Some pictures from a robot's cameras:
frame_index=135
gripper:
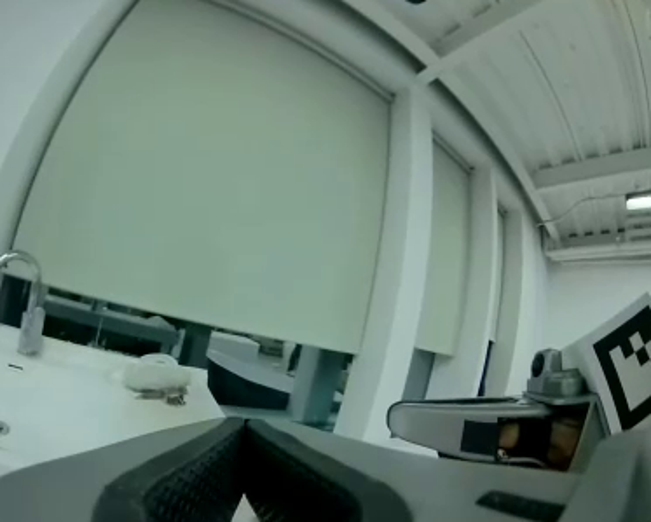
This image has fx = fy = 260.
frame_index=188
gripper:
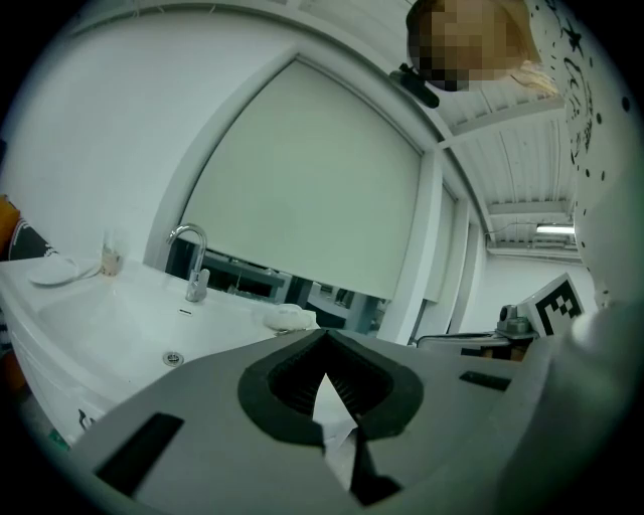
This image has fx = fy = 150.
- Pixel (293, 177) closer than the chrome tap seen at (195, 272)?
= No.
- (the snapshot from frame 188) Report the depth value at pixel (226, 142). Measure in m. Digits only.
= 0.61
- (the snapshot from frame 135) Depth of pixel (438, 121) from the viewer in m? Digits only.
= 1.87
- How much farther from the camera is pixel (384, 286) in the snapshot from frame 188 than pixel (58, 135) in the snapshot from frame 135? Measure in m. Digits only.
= 0.56
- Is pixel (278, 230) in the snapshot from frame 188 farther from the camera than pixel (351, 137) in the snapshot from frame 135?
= No.
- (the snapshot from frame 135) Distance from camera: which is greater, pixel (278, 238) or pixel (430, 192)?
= pixel (430, 192)
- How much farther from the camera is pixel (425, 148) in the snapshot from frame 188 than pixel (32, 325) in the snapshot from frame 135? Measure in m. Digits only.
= 0.92
